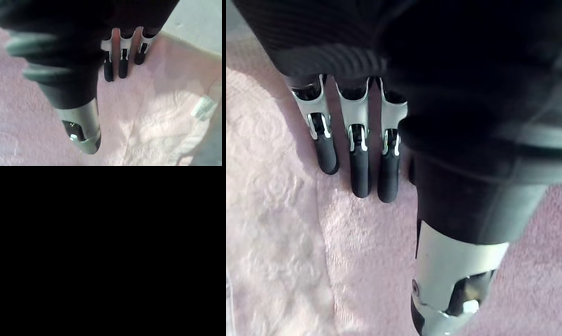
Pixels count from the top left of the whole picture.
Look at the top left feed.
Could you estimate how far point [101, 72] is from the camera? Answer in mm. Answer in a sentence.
The estimated depth of point [101, 72] from the camera is 171 mm.
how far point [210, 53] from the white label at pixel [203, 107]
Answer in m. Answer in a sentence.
Measured in 3D, the distance from point [210, 53] to the white label at pixel [203, 107] is 0.090 m.
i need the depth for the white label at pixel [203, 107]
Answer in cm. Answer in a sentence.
The white label at pixel [203, 107] sits 18.0 cm from the camera.
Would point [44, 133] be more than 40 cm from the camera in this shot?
no
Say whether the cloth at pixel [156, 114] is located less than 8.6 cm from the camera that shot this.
no
